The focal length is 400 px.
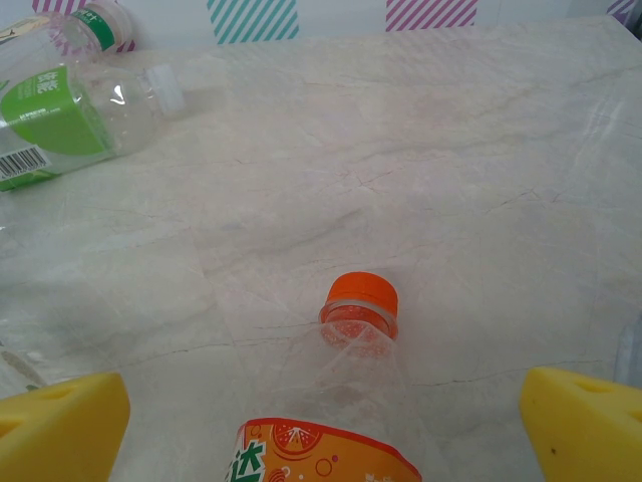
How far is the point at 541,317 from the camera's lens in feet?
0.580

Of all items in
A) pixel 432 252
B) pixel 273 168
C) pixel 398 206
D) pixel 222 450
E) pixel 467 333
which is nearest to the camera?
pixel 222 450

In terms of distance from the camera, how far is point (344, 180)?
249 millimetres

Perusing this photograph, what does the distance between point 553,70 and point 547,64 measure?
0.010 metres

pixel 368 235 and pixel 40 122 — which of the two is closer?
pixel 368 235

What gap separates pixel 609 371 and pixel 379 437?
0.372 ft

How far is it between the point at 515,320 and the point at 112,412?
0.533ft

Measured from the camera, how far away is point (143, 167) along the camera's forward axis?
0.278m

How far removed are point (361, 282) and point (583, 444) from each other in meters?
0.095

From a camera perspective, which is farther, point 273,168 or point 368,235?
point 273,168

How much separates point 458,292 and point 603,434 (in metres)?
0.123

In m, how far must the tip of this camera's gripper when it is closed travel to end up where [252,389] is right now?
0.085

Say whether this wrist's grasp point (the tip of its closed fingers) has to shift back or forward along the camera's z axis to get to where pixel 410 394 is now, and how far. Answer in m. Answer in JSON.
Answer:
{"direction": "forward", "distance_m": 0.068}

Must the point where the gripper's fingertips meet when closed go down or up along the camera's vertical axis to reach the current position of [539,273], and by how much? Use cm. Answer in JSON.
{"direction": "up", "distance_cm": 2.0}

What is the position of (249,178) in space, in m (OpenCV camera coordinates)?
(-0.044, -0.042, 0.259)

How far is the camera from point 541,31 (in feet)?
1.167

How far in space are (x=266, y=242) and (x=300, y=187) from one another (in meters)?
0.048

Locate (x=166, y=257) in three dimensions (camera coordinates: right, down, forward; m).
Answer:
(-0.085, 0.009, 0.221)

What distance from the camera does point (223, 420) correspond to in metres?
0.161

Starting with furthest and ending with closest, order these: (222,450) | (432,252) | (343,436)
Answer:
(432,252)
(222,450)
(343,436)

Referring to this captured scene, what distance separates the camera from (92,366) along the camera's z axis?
0.182 metres

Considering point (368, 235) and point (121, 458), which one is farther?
point (368, 235)

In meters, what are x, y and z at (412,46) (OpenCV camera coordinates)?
(0.088, -0.179, 0.358)

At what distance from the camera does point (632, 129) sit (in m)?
0.255

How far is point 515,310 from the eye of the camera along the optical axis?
180 millimetres

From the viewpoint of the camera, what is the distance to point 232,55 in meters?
0.379

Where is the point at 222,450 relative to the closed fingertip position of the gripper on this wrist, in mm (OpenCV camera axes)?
(-38, 46, 60)
